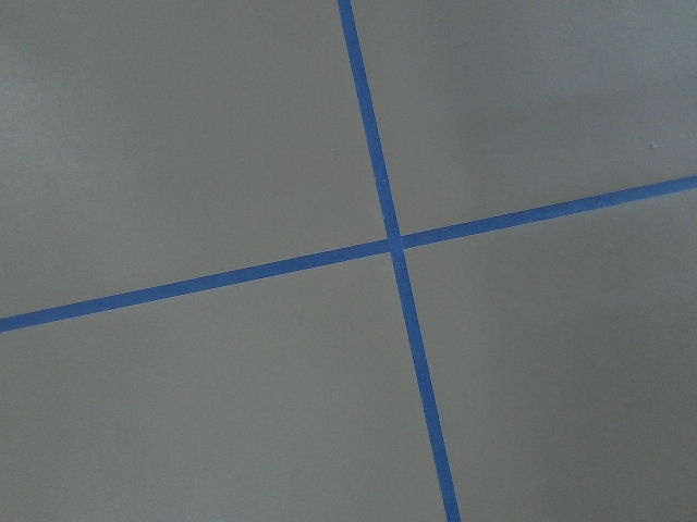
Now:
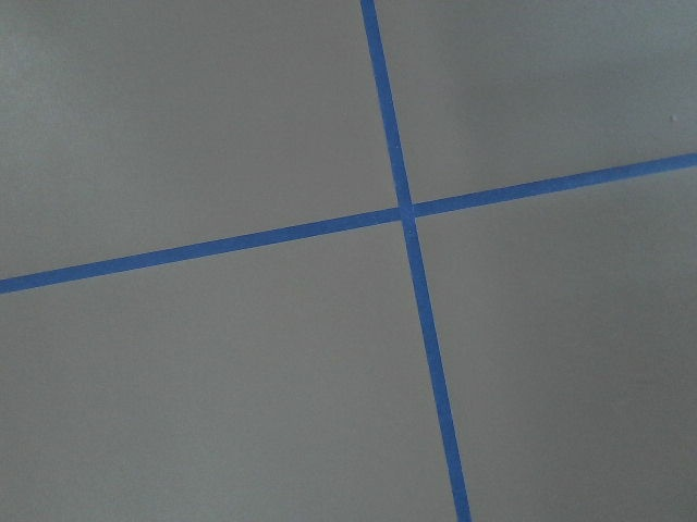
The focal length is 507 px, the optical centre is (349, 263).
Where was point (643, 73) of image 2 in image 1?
[622, 103]
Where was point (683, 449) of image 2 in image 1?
[673, 471]
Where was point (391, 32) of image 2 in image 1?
[376, 69]
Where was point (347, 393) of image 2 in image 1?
[341, 422]
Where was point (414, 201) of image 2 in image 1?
[402, 233]
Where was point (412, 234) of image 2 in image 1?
[401, 265]
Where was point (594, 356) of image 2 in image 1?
[582, 380]
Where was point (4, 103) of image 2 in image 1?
[2, 147]
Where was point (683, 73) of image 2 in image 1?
[661, 102]
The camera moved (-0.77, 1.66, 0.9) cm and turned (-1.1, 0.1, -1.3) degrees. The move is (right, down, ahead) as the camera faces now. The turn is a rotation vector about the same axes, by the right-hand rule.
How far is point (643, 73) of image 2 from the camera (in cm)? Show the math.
In image 1: (622, 103)
Lens distortion: small
With the camera's turn undone = (622, 103) rotated by (1.1, -0.1, 1.3) degrees = (626, 99)
Parallax in y = 99 − 73 = 26 px
Pixels from centre = 99 − 263 = -164 px
Depth = (focal length × move down − pixels from centre × move ahead) / parallax = (507 × 1.66 − (-164) × 0.9) / 26 = (841.62 − (-147.6)) / 26 = 989.22 / 26 = 38.0 cm
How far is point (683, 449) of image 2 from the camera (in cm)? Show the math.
In image 1: (673, 471)
Lens distortion: small
With the camera's turn undone = (673, 471) rotated by (1.1, -0.1, 1.3) degrees = (665, 467)
Parallax in x = 665 − 683 = -18 px
Pixels from centre = 665 − 349 = 316 px
Depth = (focal length × move right − pixels from centre × move ahead) / parallax = (507 × (-0.77) − 316 × 0.9) / (-18) = (-390.39 − 284.4) / (-18) = -674.79 / (-18) = 37.5 cm
